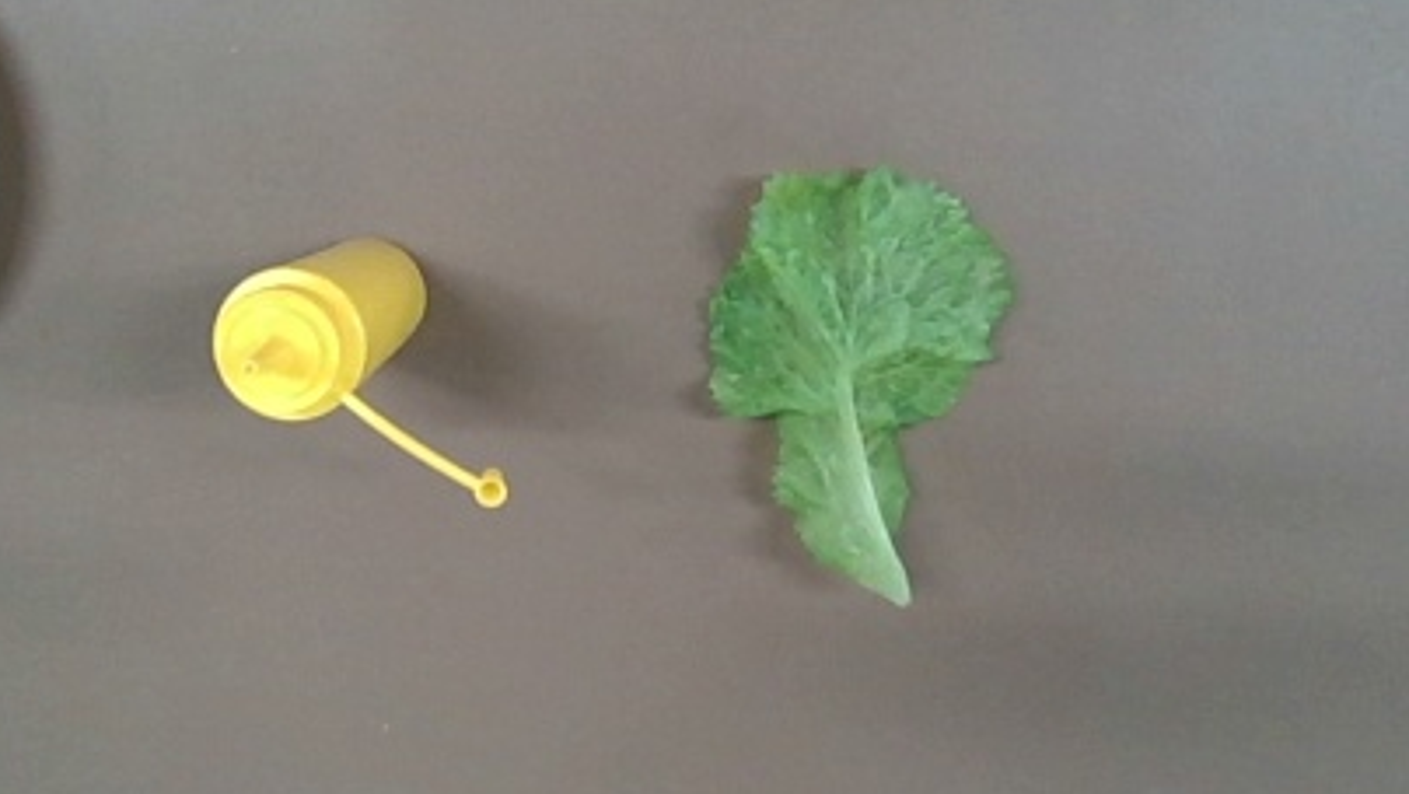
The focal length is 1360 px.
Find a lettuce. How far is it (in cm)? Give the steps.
Location: (854, 344)
Endpoints: (787, 515), (903, 178)
Size in the image = √((903 − 787)² + (515 − 178)²) = 356 px
Actual size ≈ 14.2 cm
Depth = focal length × actual size ÷ size in the image = 1360 × 14.2 ÷ 356 = 54.2 cm
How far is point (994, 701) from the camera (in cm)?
58.4
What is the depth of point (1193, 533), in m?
0.569
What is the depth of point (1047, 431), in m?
0.562
